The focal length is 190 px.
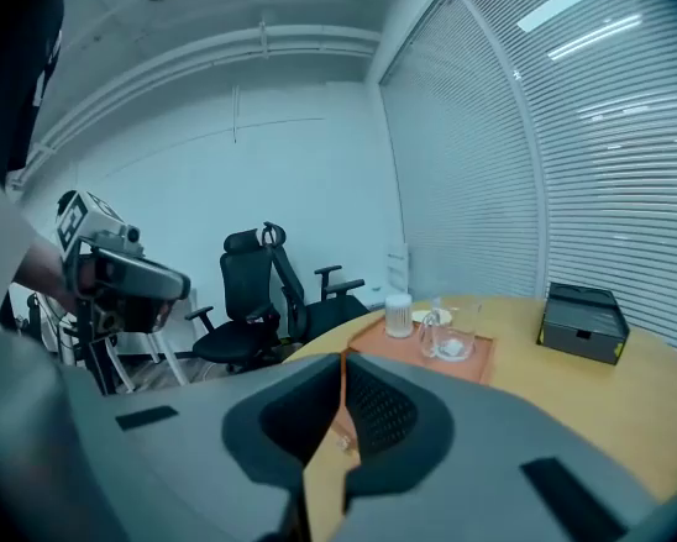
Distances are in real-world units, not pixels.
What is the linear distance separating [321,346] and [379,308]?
3.683ft

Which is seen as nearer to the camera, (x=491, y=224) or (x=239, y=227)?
(x=491, y=224)

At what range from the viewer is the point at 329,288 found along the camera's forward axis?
105.8 centimetres

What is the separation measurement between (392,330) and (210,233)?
5.668 ft

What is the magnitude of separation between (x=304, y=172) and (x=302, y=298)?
43.55 inches

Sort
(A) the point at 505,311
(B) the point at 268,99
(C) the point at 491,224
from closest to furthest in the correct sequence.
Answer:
(A) the point at 505,311 < (C) the point at 491,224 < (B) the point at 268,99

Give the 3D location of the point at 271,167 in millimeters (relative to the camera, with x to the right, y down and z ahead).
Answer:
(-603, -912, 1464)

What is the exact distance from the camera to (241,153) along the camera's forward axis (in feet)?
4.594

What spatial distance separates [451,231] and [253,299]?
4.718 ft

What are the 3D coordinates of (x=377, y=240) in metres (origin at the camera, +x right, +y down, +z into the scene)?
(0.365, -0.291, 1.702)

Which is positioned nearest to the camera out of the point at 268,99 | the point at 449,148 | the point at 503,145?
the point at 503,145

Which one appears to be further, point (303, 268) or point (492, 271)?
point (303, 268)

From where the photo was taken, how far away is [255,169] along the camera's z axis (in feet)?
4.742

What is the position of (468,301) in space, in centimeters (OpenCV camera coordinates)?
(45.1, 11.1, 55.8)

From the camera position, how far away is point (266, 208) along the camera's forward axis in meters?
1.514

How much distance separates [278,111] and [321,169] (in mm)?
747

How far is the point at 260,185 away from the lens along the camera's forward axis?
4.840ft

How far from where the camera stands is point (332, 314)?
122.3cm

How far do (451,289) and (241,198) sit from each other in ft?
5.842

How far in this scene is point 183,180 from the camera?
1.333 meters

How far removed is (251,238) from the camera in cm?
138.2

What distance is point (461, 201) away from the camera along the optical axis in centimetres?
84.4

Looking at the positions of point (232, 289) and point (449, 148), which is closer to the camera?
point (449, 148)
